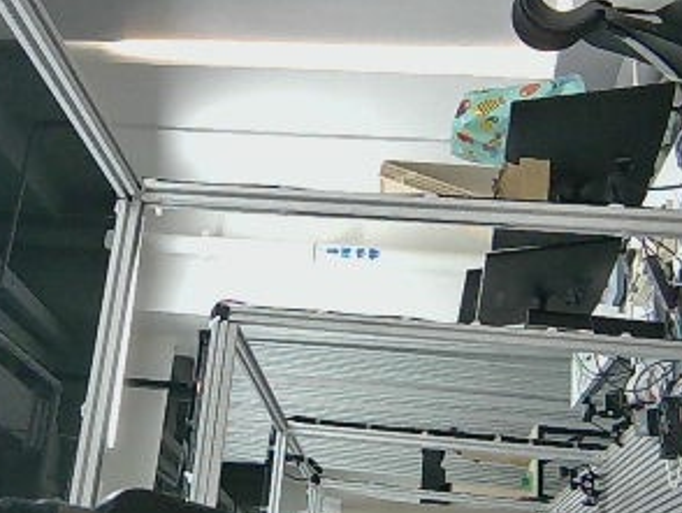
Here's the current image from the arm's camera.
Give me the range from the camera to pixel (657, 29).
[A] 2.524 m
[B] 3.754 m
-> A
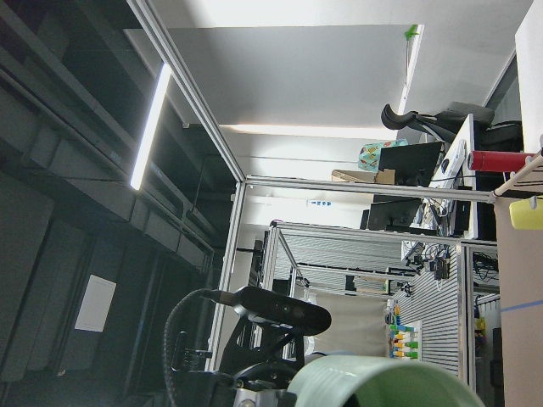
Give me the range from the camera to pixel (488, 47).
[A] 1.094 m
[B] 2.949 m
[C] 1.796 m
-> B
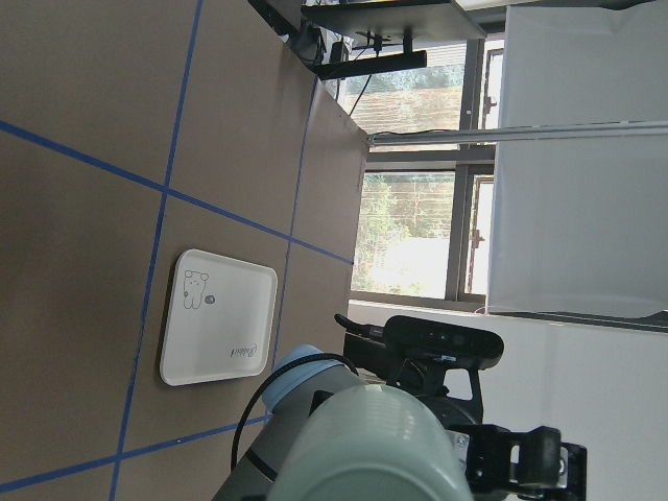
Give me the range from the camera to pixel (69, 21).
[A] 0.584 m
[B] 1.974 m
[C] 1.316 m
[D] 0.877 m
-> A
